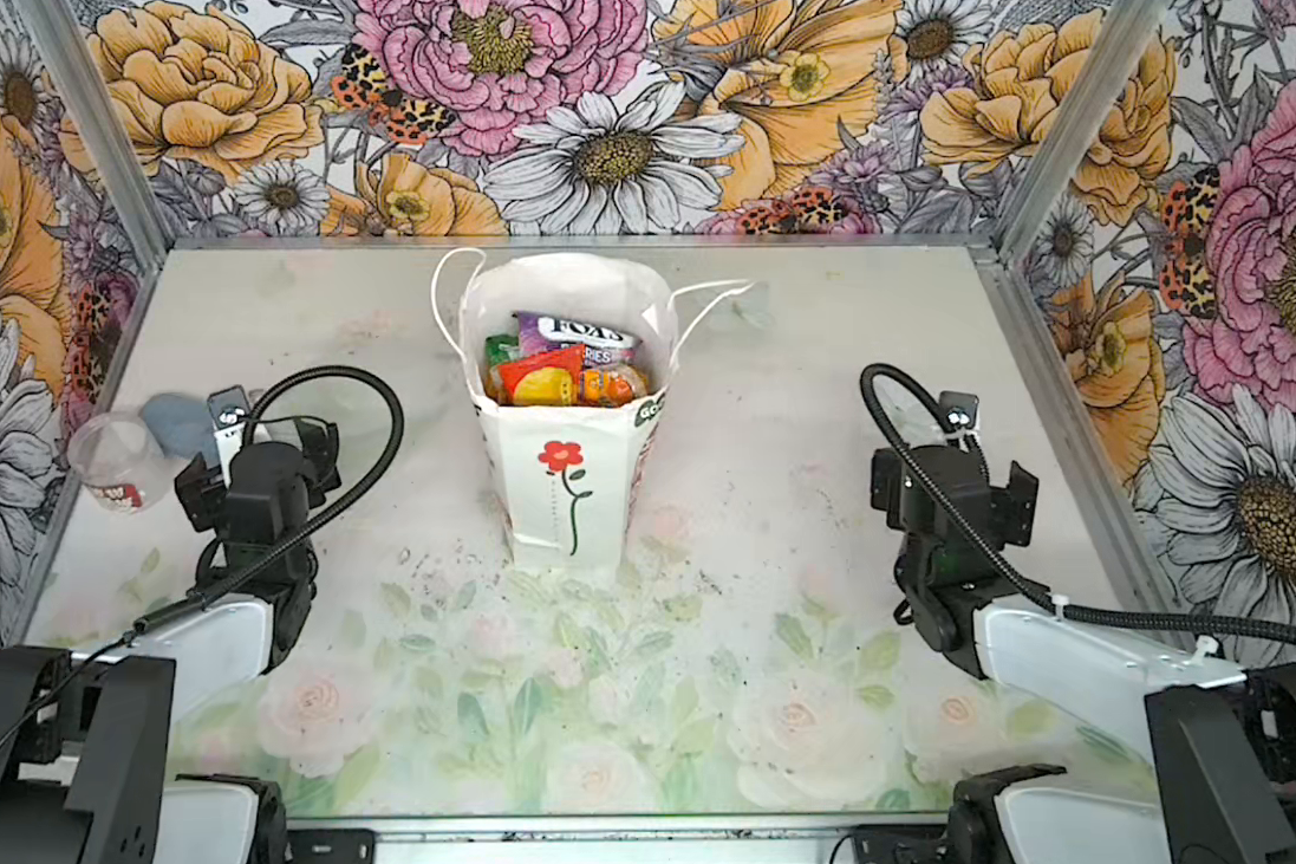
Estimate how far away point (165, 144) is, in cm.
113.6
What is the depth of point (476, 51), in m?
1.043
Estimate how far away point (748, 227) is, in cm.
127.2
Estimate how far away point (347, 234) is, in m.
1.254
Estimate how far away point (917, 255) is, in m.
1.243
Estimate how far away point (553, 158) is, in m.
1.165
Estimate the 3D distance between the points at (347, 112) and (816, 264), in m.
0.653
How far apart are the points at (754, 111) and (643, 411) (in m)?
0.527
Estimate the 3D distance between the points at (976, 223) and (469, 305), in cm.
82.0
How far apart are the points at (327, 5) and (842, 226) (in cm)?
74.9
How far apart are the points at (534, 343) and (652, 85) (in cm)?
39.7
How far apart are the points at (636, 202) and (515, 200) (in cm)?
16.4
